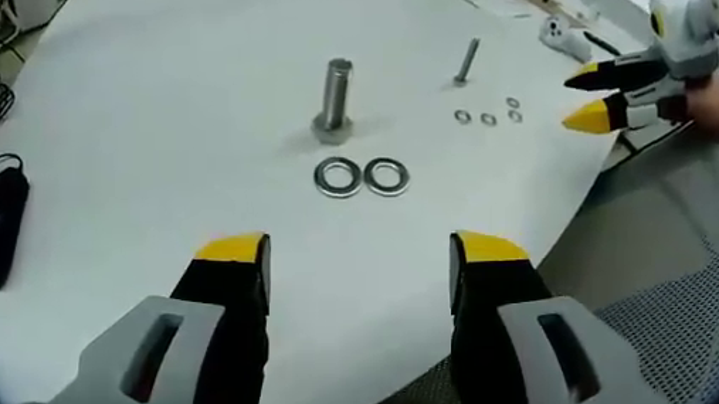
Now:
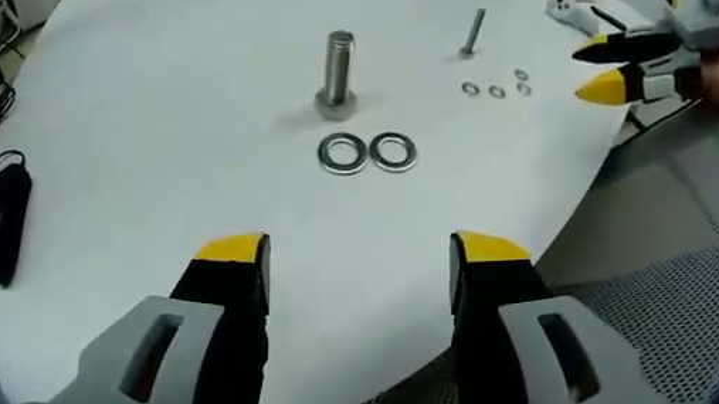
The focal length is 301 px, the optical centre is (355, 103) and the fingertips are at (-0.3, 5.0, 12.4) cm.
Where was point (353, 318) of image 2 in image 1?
[349, 332]
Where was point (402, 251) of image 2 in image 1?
[395, 271]
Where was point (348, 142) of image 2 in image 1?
[343, 166]
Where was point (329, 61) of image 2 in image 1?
[328, 88]
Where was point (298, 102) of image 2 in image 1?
[296, 126]
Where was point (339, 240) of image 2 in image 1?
[334, 259]
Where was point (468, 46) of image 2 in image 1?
[462, 74]
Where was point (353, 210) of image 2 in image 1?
[348, 231]
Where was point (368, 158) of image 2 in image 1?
[362, 182]
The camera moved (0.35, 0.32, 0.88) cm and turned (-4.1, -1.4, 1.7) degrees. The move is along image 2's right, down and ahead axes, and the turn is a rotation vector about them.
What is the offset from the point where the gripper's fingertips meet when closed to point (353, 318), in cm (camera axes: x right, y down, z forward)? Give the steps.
Same point in image 1: (349, 332)
Lens distortion: too large to triangulate
Depth by eye ≈ 13.2 cm
Right of the camera ≈ -0.1 cm
Down from the camera ≈ 11.5 cm
Offset = (right, down, depth) - fingertips = (-0.1, 11.5, 13.2) - (-0.3, 5.0, 12.4) = (0.2, 6.5, 0.8) cm
Between the fingers? no
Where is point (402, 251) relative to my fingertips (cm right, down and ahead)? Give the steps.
Same point in image 1: (395, 271)
Lens distortion: too large to triangulate
Depth by eye ≈ 16.5 cm
Right of the camera ≈ 2.8 cm
Down from the camera ≈ 8.9 cm
Offset = (right, down, depth) - fingertips = (2.8, 8.9, 16.5) - (-0.3, 5.0, 12.4) = (3.1, 3.9, 4.1) cm
Between the fingers? no
